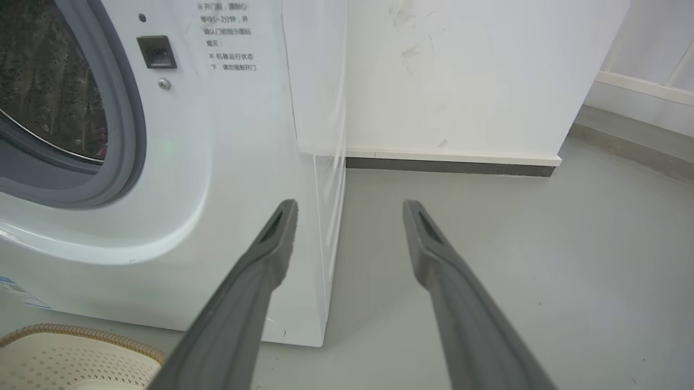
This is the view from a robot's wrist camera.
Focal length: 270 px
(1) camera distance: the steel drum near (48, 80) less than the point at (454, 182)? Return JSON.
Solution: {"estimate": true}
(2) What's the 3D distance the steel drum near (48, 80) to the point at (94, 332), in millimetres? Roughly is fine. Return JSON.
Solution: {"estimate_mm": 356}
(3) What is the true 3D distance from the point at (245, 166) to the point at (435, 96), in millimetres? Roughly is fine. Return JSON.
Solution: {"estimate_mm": 681}
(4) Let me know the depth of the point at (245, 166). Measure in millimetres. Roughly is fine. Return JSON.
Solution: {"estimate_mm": 221}
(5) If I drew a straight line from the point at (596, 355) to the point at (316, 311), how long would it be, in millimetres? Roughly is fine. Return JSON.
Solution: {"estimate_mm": 517}
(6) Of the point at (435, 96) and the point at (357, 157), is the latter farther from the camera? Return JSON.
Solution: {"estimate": true}
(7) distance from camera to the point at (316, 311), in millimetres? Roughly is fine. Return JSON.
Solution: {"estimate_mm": 378}
